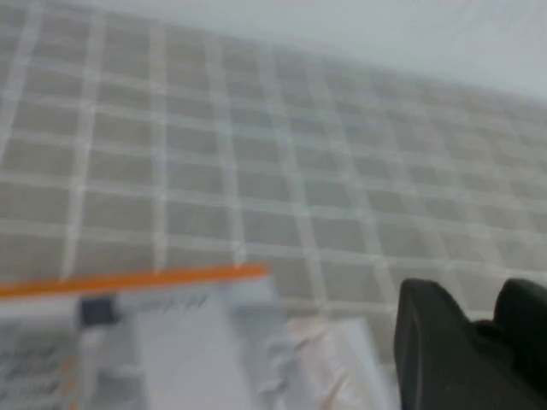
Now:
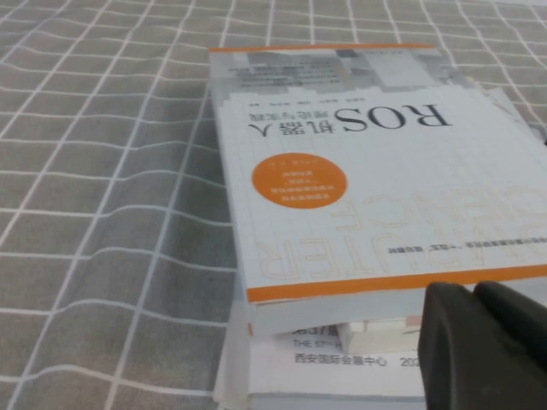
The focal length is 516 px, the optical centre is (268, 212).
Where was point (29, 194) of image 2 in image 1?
out of view
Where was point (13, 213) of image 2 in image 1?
out of view
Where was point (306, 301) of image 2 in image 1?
out of view
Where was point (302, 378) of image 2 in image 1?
out of view
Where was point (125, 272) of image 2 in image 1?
out of view
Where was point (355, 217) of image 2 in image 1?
out of view
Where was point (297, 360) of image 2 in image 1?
out of view
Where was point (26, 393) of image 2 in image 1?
out of view
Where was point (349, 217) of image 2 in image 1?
out of view
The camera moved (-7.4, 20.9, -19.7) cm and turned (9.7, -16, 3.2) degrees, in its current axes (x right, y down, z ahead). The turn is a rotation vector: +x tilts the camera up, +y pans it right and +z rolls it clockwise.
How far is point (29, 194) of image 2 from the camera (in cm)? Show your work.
Same point in image 1: out of view, so can't triangulate
Estimated depth ~ 35.7 cm
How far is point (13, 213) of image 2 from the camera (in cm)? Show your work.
Same point in image 1: out of view, so can't triangulate
Estimated depth ~ 34.1 cm
